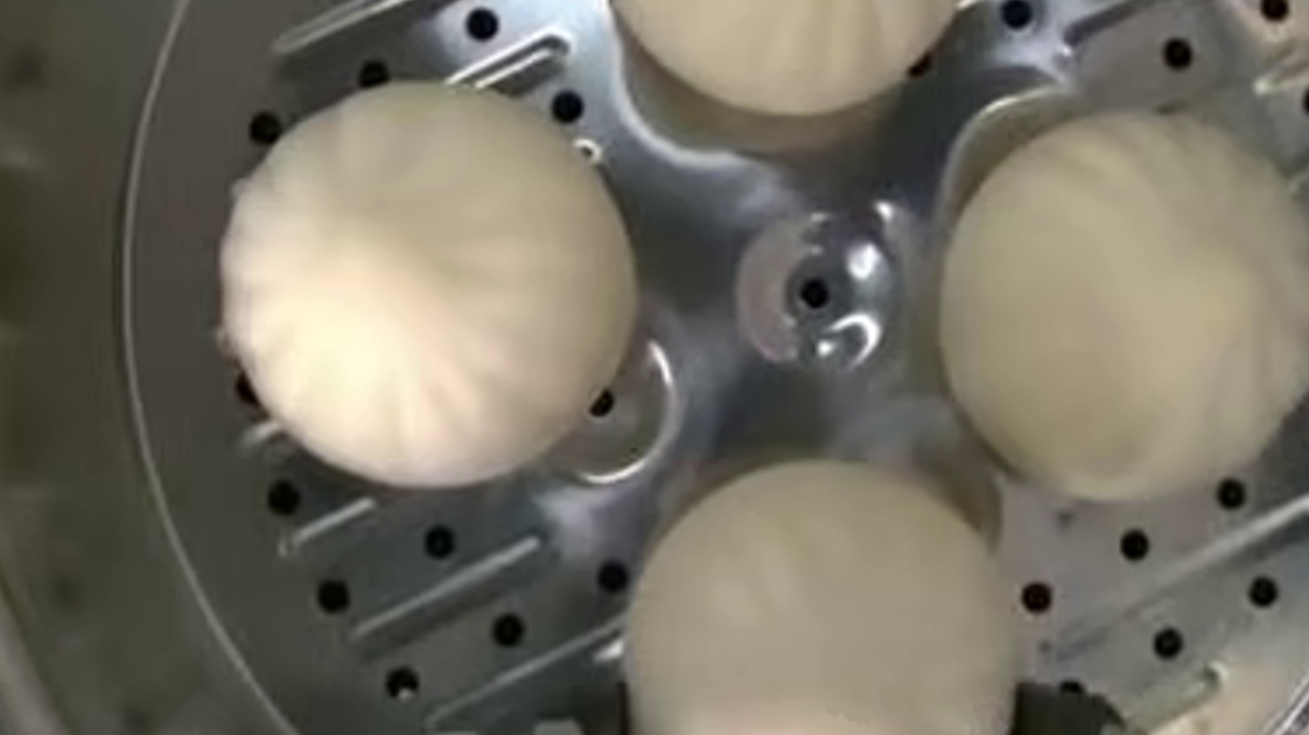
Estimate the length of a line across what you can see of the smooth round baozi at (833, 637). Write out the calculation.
True size ~ 7.9 cm
Opposite edges: (628, 637), (1016, 637)
Size in pixels = 1016 - 628 = 388 px
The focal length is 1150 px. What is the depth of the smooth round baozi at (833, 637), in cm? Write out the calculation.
Distance from the camera = focal length * true size / size in pixels = 1150 * 7.9 / 388 = 23.4 cm
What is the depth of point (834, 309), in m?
0.246
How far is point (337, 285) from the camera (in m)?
0.198
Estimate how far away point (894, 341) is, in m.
0.247
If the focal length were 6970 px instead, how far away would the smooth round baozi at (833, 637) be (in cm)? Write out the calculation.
Distance from the camera = focal length * true size / size in pixels = 6970 * 7.9 / 388 = 141.9 cm
